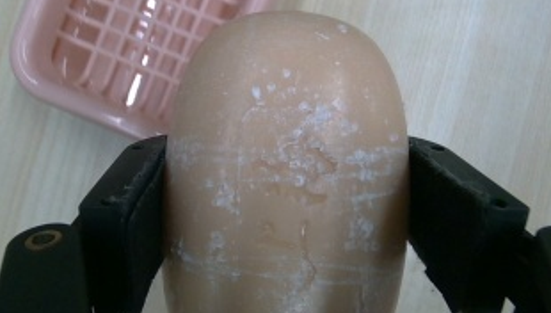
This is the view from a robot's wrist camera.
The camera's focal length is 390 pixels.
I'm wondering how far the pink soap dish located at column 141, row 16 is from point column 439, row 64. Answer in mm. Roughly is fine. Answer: 132
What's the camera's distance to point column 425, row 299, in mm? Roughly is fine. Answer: 181
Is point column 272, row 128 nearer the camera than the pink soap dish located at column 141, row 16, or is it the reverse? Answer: point column 272, row 128
